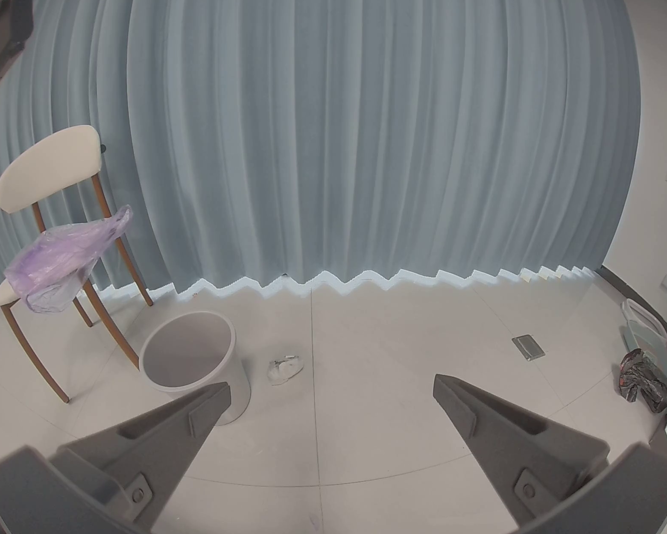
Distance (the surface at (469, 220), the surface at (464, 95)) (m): 0.491
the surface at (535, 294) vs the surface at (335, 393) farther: surface at (535, 294)
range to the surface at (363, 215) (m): 0.816
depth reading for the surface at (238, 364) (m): 0.450
